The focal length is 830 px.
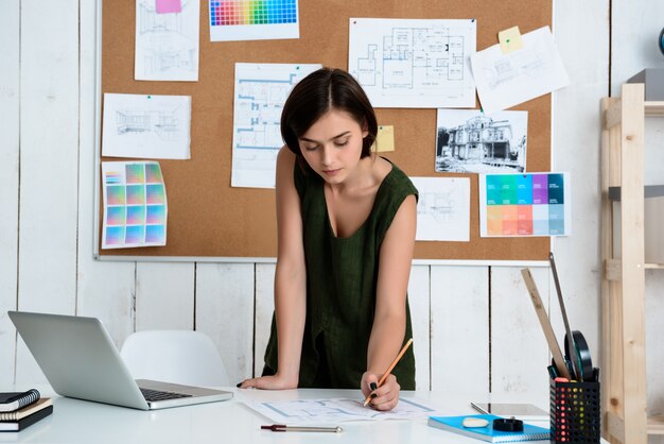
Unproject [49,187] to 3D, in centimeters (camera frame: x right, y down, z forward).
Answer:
(-96, -12, 282)

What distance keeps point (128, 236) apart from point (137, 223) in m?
0.05

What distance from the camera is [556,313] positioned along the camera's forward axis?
9.04 ft

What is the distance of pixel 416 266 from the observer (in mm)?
2770

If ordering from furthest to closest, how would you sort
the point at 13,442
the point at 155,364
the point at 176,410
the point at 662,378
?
1. the point at 662,378
2. the point at 155,364
3. the point at 176,410
4. the point at 13,442

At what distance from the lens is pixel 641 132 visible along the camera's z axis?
2.50m

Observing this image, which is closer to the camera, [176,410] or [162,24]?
[176,410]

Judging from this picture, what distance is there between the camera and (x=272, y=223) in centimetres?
278

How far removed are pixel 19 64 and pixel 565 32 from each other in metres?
1.85

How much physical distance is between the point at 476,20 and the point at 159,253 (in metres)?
1.31

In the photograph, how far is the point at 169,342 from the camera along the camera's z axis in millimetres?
2285

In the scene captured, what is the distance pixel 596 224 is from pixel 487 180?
39 cm

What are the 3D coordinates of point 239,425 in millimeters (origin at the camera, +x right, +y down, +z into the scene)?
(-151, 330, 1349)

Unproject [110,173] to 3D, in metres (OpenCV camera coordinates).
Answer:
(-0.74, -0.16, 2.79)

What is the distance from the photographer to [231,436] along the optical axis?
4.16 feet

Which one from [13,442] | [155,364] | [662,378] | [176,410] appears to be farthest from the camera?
[662,378]

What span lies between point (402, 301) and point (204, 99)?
128cm

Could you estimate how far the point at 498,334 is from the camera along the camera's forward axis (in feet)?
9.11

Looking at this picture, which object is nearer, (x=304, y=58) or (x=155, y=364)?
(x=155, y=364)

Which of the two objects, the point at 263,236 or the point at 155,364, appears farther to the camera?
the point at 263,236

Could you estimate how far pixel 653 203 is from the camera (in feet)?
8.39

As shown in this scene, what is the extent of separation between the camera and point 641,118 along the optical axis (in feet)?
8.22

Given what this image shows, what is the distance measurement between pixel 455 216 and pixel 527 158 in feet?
1.00
